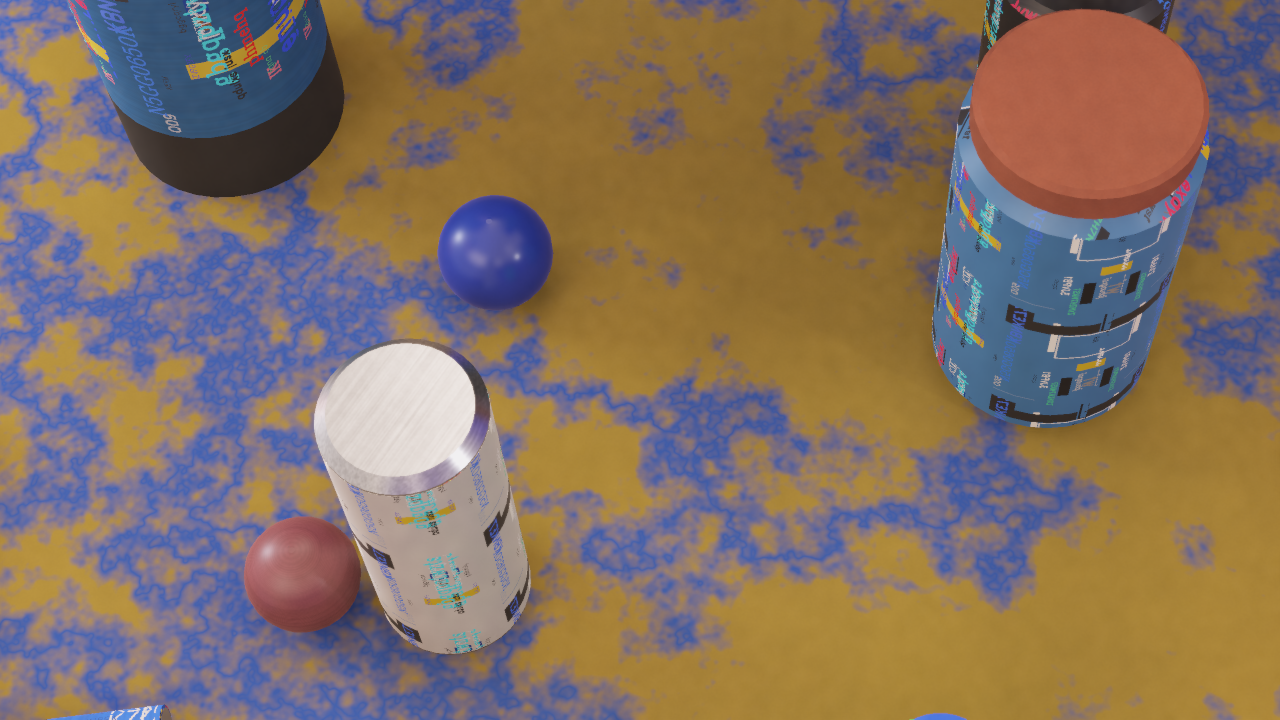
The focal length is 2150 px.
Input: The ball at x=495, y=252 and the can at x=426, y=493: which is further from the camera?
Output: The ball.
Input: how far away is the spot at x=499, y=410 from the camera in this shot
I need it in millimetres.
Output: 790 millimetres.
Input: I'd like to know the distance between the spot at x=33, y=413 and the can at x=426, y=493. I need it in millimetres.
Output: 235 millimetres.
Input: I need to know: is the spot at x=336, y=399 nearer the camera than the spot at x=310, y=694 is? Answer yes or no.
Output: Yes.
